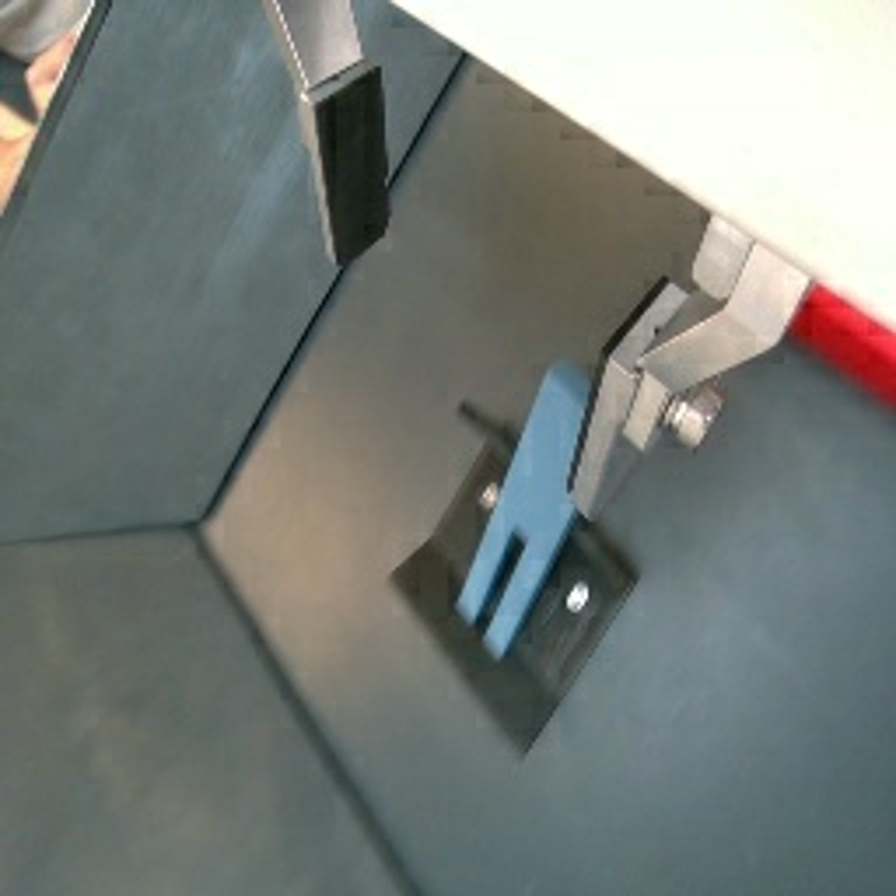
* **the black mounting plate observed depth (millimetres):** 346
